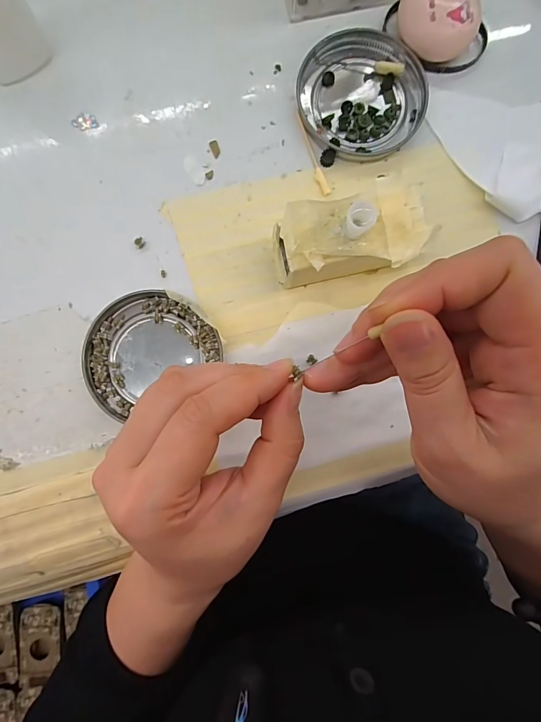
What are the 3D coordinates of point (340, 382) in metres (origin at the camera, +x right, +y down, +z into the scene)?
(0.029, 0.009, 0.157)

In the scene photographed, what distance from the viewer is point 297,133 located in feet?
0.810

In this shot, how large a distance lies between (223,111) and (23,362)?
200 mm

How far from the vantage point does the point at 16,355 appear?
0.763 ft

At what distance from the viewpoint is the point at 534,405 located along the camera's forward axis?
123 millimetres

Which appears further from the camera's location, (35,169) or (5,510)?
(35,169)

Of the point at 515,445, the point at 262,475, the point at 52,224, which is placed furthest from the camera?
the point at 52,224

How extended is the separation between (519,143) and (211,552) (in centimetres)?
30.0

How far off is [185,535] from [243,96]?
10.15 inches

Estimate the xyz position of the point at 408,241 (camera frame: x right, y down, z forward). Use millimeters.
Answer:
(74, -64, 208)

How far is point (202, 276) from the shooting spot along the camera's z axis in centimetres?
23.7

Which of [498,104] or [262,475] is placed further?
[498,104]

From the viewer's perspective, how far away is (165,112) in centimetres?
24.6

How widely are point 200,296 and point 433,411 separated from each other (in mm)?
154

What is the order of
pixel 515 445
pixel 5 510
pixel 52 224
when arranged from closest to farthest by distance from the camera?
pixel 515 445
pixel 5 510
pixel 52 224

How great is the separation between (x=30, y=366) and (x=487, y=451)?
245 millimetres

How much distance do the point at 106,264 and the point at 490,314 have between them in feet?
0.692

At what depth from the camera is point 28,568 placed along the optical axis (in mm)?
214

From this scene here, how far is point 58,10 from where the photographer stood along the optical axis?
0.259 metres

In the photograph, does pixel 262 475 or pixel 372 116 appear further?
pixel 372 116

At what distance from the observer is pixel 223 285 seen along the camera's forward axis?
0.779 feet

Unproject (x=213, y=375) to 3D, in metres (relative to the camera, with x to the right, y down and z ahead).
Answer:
(-0.023, 0.006, 0.150)

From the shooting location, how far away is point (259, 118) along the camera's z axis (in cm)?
24.9
